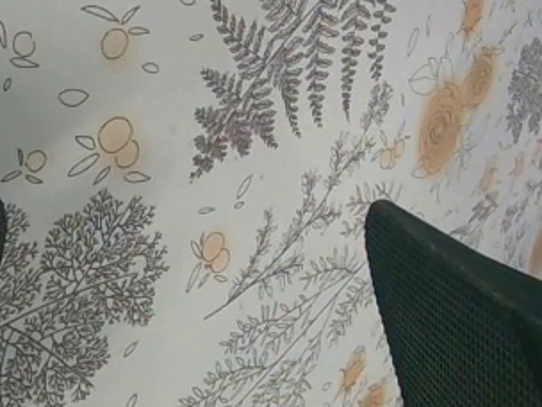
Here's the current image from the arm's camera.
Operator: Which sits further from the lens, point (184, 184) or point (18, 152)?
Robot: point (184, 184)
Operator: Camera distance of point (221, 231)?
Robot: 228 millimeters
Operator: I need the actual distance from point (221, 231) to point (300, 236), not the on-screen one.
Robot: 46 millimeters
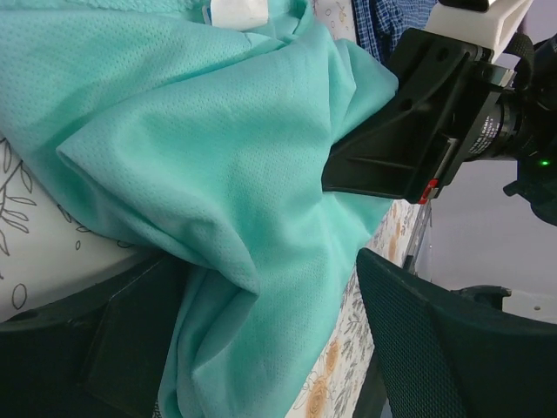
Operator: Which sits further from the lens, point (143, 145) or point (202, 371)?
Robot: point (202, 371)
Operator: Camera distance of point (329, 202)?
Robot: 213 millimeters
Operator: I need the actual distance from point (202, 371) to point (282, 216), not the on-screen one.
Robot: 71 millimeters
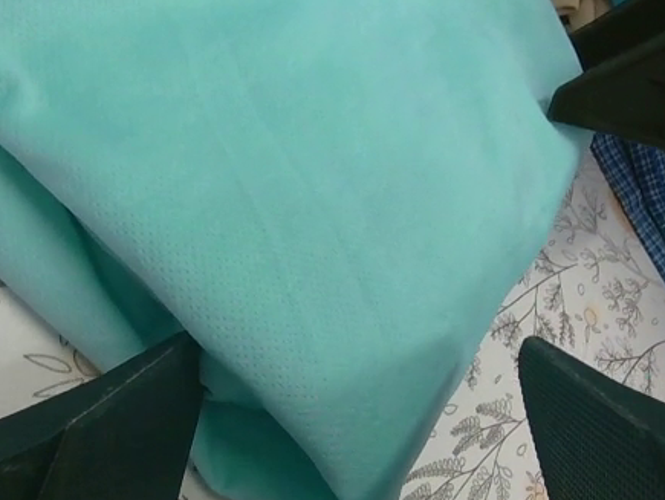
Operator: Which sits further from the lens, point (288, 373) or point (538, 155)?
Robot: point (538, 155)
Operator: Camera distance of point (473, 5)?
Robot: 233 millimeters
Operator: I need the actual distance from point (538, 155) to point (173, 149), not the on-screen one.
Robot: 133 millimeters
